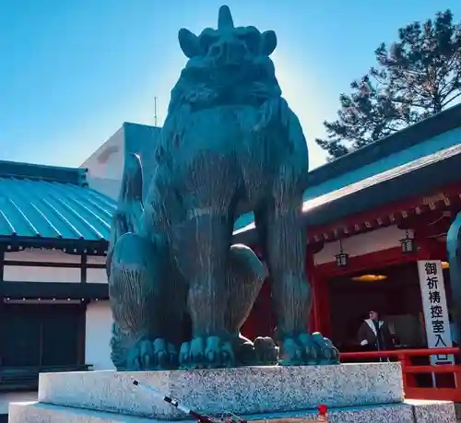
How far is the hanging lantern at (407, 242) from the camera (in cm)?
766.4
